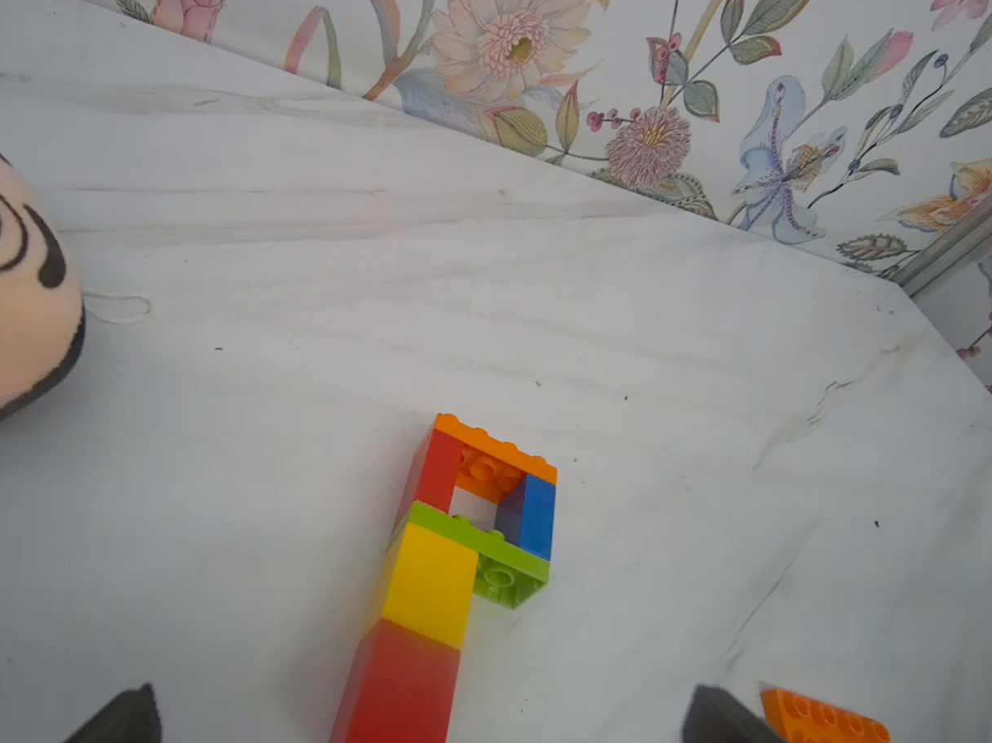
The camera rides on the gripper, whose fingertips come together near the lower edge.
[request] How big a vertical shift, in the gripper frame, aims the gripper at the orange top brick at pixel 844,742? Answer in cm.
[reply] Looks like 15.8 cm down.
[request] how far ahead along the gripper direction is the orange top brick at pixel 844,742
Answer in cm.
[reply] Something like 10.2 cm.
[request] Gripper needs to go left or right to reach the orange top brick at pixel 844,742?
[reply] Right, judging by the image.
